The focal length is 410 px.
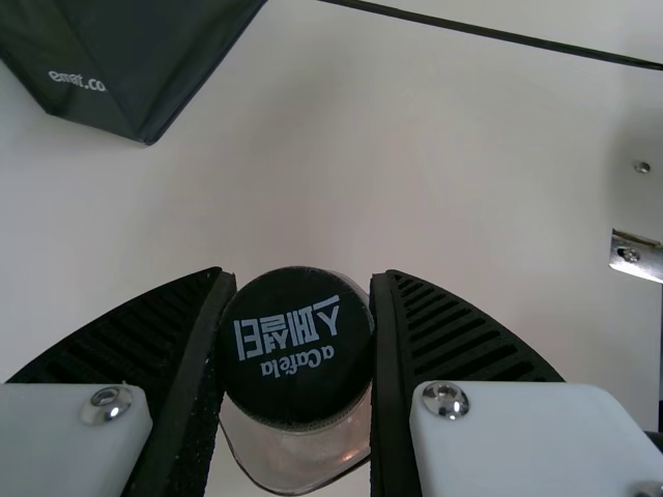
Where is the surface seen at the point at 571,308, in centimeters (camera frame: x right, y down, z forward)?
(18.5, 5.1, 30.9)

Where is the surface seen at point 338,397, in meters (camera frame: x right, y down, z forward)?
(0.002, 0.036, 0.094)

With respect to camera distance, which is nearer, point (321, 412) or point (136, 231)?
point (321, 412)

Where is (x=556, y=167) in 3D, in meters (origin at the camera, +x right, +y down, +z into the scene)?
(0.210, -0.070, 0.374)

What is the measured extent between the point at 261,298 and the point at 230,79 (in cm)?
39.7

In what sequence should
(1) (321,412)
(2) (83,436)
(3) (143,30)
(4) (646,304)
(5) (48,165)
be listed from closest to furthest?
(2) (83,436) < (1) (321,412) < (4) (646,304) < (3) (143,30) < (5) (48,165)

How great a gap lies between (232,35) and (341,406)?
1.563 ft

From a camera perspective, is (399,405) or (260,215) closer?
(399,405)

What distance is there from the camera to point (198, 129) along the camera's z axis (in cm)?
40.4

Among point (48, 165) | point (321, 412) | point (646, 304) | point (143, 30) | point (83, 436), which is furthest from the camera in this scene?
point (48, 165)

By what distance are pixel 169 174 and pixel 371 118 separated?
0.204 meters

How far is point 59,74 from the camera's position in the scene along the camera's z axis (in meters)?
0.355

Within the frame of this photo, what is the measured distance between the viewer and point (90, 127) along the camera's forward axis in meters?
0.408

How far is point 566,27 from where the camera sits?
0.469 m

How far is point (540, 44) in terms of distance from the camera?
456 millimetres

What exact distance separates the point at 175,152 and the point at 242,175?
75 millimetres

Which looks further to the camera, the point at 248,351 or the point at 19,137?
the point at 19,137

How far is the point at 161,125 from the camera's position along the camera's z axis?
39.9cm

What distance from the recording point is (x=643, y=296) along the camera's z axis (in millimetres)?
313

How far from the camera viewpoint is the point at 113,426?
0.064 meters

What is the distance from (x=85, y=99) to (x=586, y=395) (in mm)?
439

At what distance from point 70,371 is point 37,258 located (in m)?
0.324

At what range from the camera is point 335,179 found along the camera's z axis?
37.1cm
